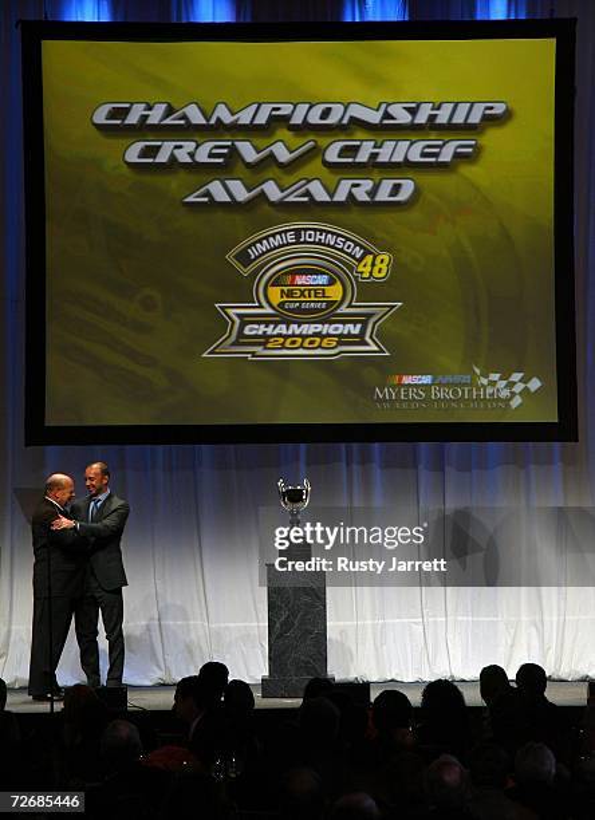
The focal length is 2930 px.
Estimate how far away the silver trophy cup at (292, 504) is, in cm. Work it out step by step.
Endpoints: (294, 484), (294, 525)
True size ≈ 23.0 cm
Size in pixels = 525 - 484 = 41 px
Depth = focal length * true size / size in pixels = 2930 * 23.0 / 41 = 1643.7 cm
